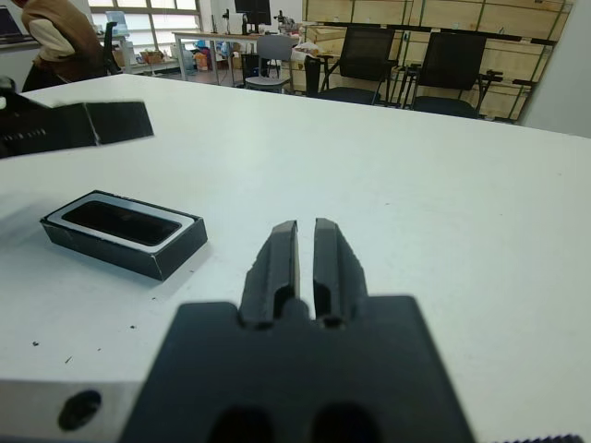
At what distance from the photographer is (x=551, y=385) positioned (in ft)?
0.46

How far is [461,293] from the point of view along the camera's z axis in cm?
18.8

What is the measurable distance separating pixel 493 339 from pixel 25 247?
12.86 inches

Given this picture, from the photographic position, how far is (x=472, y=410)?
5.08 inches

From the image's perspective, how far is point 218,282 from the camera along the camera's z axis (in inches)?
7.27

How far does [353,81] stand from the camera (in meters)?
2.55

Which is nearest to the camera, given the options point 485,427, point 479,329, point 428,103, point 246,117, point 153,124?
point 485,427

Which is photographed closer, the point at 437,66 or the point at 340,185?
the point at 340,185

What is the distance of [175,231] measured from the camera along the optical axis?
19.2 centimetres

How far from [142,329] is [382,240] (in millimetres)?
182

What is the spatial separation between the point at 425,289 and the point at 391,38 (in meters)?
2.71

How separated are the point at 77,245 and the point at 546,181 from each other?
1.656 ft

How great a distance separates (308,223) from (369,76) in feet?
8.41

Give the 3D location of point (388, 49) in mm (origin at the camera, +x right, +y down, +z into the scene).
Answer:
(690, -1549, 2253)

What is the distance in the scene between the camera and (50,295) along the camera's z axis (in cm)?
16.7

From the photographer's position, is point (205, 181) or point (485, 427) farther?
point (205, 181)

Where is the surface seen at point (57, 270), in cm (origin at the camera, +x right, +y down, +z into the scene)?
(-16.8, 2.3, 18.4)

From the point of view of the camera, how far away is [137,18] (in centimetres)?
367.7

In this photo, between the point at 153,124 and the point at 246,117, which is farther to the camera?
the point at 246,117

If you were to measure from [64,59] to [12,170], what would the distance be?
190.3cm

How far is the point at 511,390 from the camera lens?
0.450ft

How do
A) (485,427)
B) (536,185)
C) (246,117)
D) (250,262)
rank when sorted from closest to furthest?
(485,427), (250,262), (536,185), (246,117)

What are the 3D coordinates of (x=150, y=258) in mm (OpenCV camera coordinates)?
(-98, 14, 174)
